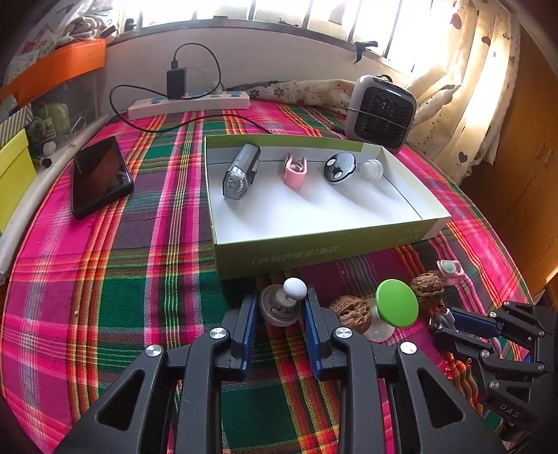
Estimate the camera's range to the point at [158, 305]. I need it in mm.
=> 115 mm
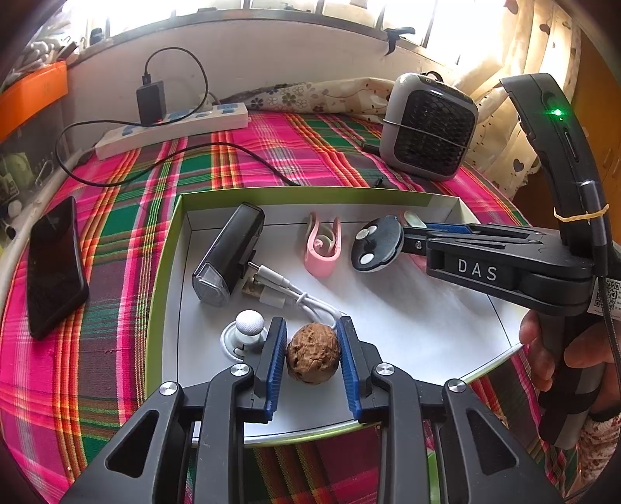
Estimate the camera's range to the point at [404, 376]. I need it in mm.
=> 73 mm
